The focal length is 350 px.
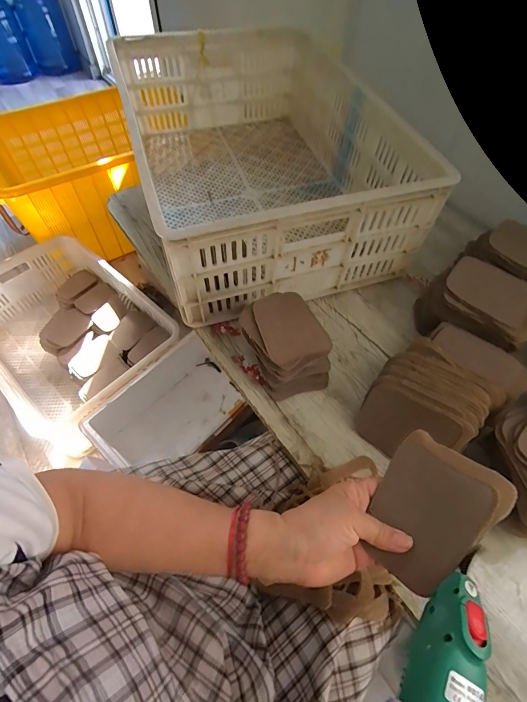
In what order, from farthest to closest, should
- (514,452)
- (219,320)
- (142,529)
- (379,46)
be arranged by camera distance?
(379,46), (219,320), (514,452), (142,529)

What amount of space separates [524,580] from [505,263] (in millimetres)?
420

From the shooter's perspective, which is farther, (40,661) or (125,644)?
(125,644)

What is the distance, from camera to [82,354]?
41.78 inches

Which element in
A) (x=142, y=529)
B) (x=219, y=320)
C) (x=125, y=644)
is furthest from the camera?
(x=219, y=320)

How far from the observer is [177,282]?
0.466 metres

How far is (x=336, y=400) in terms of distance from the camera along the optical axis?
1.616 feet

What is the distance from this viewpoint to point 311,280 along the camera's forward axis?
1.844ft

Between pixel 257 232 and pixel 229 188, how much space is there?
1.225ft

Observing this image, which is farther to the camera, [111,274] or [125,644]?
[111,274]

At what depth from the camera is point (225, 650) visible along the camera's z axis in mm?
308

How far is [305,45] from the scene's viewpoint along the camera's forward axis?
32.52 inches

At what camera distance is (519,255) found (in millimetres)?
527

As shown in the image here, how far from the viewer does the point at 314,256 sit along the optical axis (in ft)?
1.701

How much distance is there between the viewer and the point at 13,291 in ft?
4.125

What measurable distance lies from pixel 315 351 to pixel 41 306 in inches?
51.06

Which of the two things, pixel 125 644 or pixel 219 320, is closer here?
pixel 125 644

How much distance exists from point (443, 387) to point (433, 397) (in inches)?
0.81

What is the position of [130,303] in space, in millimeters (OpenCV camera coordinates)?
(-444, -158, 1152)

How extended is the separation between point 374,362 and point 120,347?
2.645 ft

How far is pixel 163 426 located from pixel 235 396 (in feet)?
0.757

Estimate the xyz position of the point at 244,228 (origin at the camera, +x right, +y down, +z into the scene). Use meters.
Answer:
(-0.024, -0.149, 0.422)

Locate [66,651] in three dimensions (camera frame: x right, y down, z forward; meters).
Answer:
(-0.100, 0.152, 0.176)
